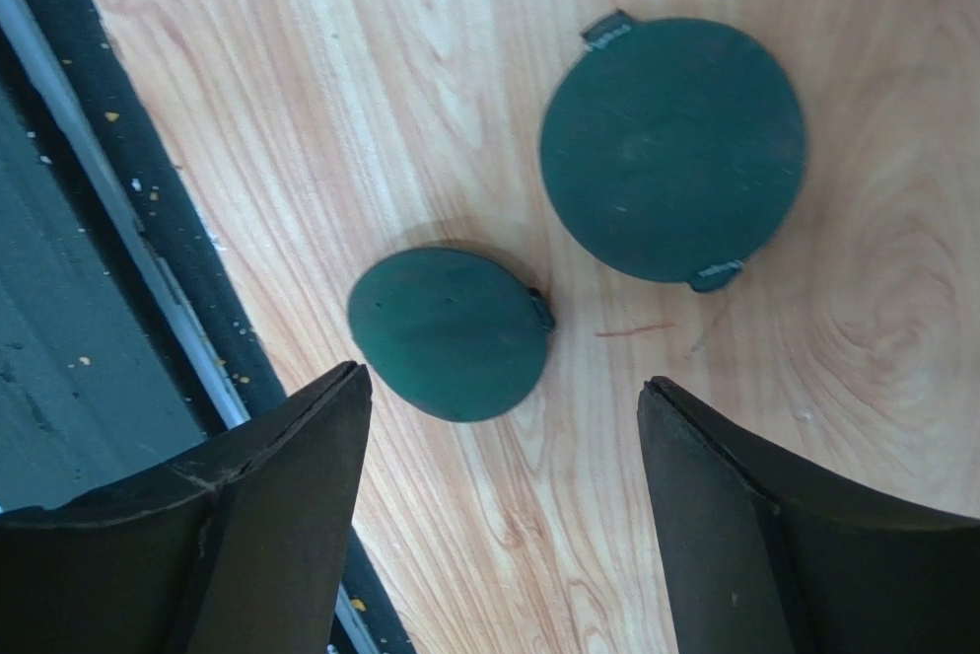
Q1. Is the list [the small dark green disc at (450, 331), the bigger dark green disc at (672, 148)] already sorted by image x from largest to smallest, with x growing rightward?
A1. no

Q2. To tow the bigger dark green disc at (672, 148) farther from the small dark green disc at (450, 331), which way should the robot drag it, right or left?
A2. right

